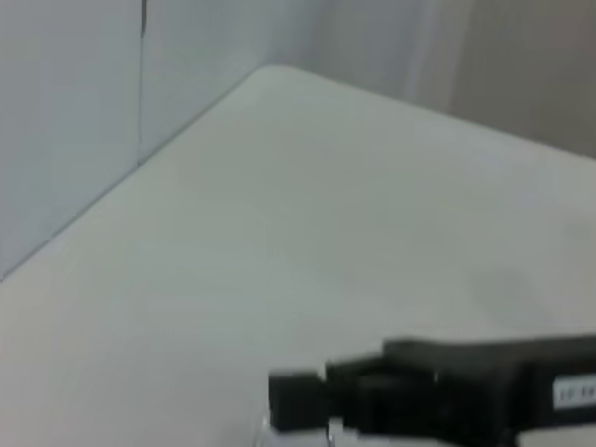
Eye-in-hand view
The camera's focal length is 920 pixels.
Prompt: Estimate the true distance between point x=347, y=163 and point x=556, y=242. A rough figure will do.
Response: 0.16 metres

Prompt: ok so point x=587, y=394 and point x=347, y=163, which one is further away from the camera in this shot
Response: point x=347, y=163

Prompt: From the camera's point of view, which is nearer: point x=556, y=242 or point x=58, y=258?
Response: point x=58, y=258

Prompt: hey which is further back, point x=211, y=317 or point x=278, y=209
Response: point x=278, y=209

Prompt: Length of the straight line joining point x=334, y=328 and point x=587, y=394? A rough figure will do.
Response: 0.20 metres

